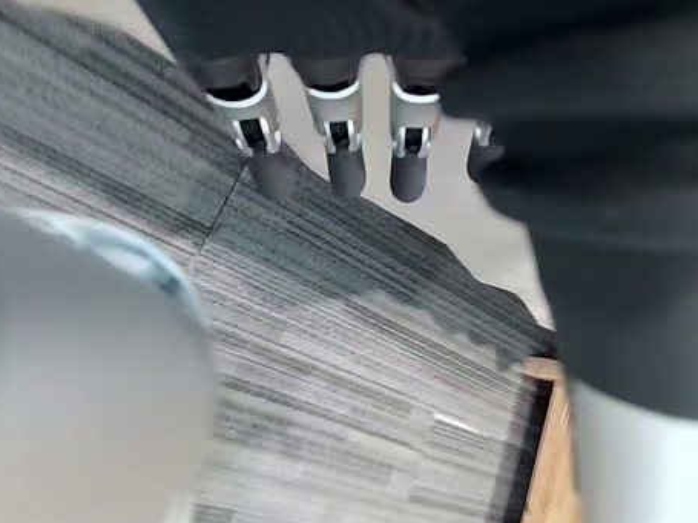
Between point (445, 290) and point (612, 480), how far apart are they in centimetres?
66.1

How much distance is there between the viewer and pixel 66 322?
0.182 metres

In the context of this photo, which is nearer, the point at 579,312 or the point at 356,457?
the point at 579,312

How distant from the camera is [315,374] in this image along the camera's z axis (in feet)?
2.069

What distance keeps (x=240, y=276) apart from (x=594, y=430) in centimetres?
53.3

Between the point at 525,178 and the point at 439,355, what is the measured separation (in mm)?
691

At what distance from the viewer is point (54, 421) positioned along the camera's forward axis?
169mm

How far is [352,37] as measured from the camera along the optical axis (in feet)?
0.256

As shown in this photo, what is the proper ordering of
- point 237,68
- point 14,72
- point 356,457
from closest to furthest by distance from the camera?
1. point 237,68
2. point 14,72
3. point 356,457

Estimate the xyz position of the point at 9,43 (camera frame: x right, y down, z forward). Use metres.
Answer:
(-0.337, -0.218, 0.469)

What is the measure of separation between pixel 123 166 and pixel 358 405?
0.426 m

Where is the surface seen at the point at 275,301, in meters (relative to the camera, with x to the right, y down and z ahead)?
(-0.093, 0.050, 0.599)

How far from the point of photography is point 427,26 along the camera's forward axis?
0.072m

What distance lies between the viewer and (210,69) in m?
0.106

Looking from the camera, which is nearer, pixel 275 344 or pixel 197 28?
pixel 197 28

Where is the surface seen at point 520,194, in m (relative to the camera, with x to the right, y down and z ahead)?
(0.023, -0.009, 0.061)

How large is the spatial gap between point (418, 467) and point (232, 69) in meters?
0.713

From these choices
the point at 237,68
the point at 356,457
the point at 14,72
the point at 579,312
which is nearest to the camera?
the point at 579,312

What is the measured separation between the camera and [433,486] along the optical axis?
2.396 ft

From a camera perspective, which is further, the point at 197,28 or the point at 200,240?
the point at 200,240

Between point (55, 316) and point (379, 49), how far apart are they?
6.35 inches

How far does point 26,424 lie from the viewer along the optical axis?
16.4cm

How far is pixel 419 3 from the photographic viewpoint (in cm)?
6.4
